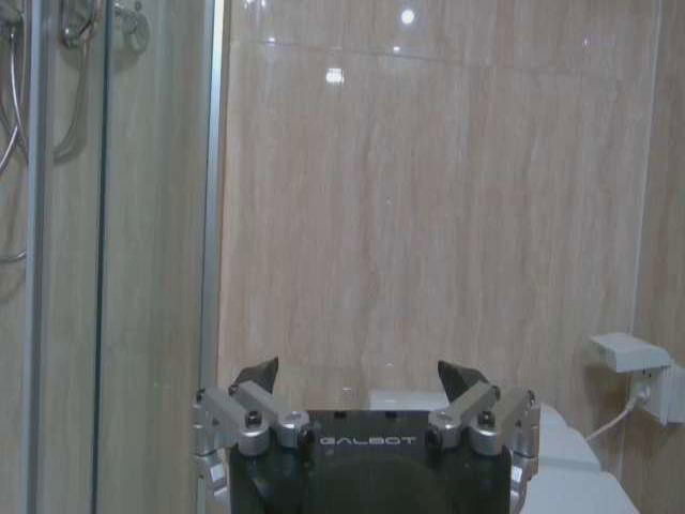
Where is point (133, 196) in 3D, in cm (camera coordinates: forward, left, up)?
(78.7, 48.9, 11.4)

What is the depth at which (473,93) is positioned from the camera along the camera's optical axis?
84.3cm

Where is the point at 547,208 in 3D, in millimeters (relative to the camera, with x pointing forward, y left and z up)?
(845, -491, 101)

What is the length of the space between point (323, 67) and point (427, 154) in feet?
0.986

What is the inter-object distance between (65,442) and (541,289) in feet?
3.731

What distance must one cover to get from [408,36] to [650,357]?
0.750 m

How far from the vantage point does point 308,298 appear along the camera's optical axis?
0.850 m

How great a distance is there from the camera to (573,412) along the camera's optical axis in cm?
85.2

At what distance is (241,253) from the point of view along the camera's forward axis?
848 millimetres

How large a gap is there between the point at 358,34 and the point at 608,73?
621 mm

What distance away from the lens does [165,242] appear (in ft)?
2.460

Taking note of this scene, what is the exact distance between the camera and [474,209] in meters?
0.845

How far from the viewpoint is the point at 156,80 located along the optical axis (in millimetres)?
805

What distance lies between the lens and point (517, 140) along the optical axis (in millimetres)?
843

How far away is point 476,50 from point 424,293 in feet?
1.524

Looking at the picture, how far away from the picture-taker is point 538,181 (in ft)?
2.770

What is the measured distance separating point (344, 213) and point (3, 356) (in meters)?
0.858

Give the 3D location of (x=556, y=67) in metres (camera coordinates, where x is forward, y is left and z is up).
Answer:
(0.845, -0.513, 0.360)
